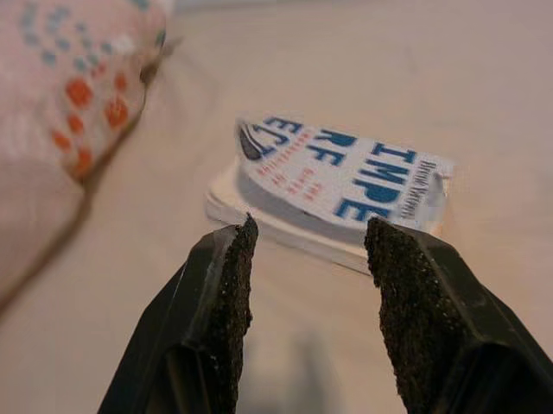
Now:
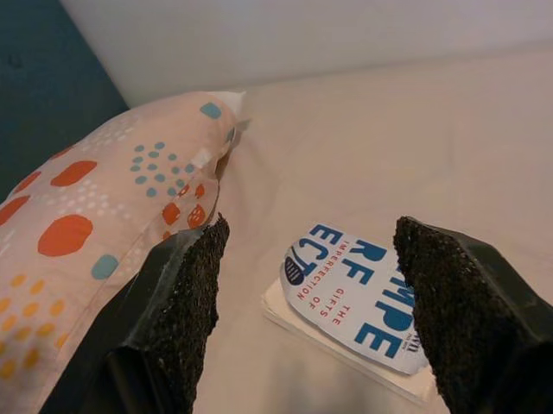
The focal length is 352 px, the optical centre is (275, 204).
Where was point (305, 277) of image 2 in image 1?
[264, 156]
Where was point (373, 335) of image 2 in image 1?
[354, 208]
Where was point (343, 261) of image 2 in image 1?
[307, 147]
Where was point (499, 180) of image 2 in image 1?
[465, 79]
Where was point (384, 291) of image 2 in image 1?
[359, 171]
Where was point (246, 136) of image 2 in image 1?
[179, 50]
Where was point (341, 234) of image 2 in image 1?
[301, 124]
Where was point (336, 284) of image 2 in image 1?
[302, 165]
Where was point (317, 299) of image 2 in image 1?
[281, 178]
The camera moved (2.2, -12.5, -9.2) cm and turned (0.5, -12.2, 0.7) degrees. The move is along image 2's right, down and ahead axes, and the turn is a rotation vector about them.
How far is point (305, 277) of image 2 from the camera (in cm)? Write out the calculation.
Same point in image 1: (264, 156)
Lens distortion: small
With the camera's turn undone = (264, 156) rotated by (-0.5, 12.2, -0.7) degrees = (339, 158)
Disparity in y = 158 - 277 = -119 px
Pixels from centre = 158 - 204 = -46 px
Depth = (focal length × move down - pixels from centre × move ahead) / disparity = (352 × (-12.5) - (-46) × (-9.2)) / (-119) = (-4400 - 423.2) / (-119) = -4823.2 / (-119) = 40.5 cm
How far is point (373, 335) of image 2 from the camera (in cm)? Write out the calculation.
Same point in image 1: (354, 208)
Lens distortion: small
With the camera's turn undone = (354, 208) rotated by (-0.5, 12.2, -0.7) degrees = (438, 210)
Disparity in y = 210 - 335 = -125 px
Pixels from centre = 210 - 204 = 6 px
Depth = (focal length × move down - pixels from centre × move ahead) / disparity = (352 × (-12.5) - 6 × (-9.2)) / (-125) = (-4400 - (-55.2)) / (-125) = -4344.8 / (-125) = 34.8 cm
